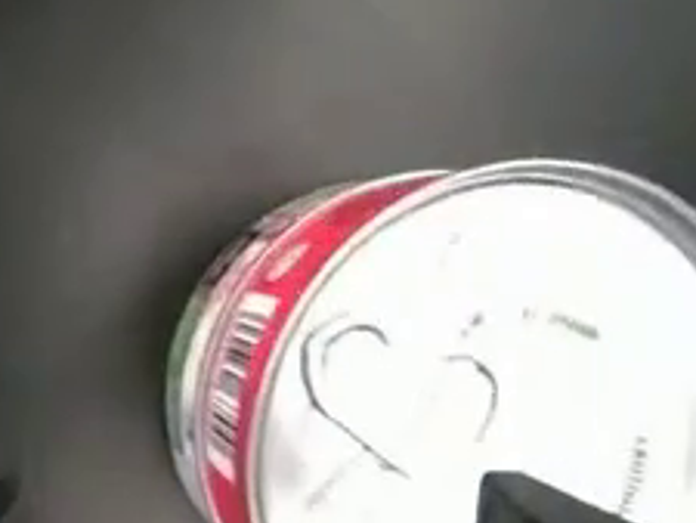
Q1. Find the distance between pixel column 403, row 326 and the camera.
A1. 149 mm

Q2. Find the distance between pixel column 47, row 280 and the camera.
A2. 189 mm

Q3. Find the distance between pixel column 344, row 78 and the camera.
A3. 211 mm

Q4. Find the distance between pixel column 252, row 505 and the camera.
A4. 142 mm

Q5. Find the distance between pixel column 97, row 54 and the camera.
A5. 193 mm

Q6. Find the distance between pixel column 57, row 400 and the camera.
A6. 190 mm

